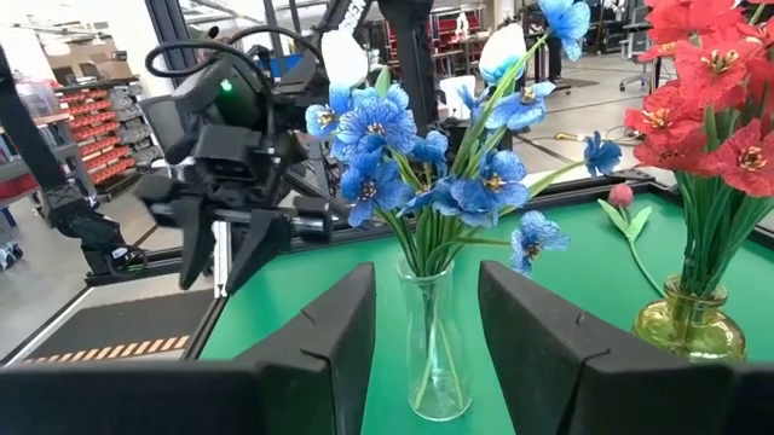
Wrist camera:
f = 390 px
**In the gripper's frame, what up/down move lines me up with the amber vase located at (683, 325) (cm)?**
Down 10.5cm.

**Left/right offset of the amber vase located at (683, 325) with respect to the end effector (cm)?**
Right 18.9cm.

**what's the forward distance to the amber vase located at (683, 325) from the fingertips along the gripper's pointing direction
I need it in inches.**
4.7in.

